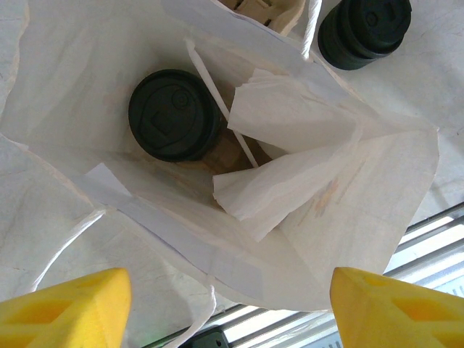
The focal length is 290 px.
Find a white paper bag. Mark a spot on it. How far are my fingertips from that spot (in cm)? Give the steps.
Where the fingertips would meet: pixel (230, 282), depth ≈ 9.3 cm
White paper bag: pixel (88, 51), depth ≈ 19.6 cm
Forward = object depth - fingertip depth = 19.6 - 9.3 = 10.3 cm
Right of the fingertips ≈ -9.8 cm
Down from the fingertips ≈ -12.1 cm
Total distance = √(forward² + right² + down²) = √(10.3² + (-9.8)² + (-12.1)²) = 18.7 cm
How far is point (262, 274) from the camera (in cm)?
18.8
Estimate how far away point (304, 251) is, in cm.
24.4
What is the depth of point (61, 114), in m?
0.19
